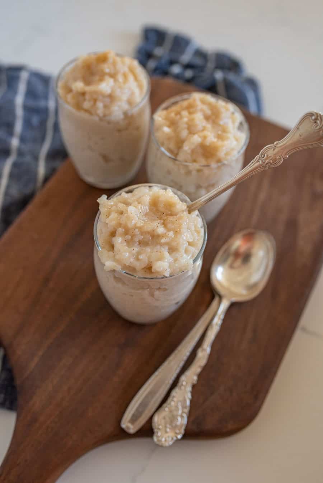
grip width for the glass cup near (146, 288) = 6.5 cm
width across the glass of rice pudding near (148, 251) = 6.6 cm
lens-to-glass cup near (146, 288) distance = 44.2 cm
the blue striped kitchen towel near (197, 66) z-depth = 69.3 cm
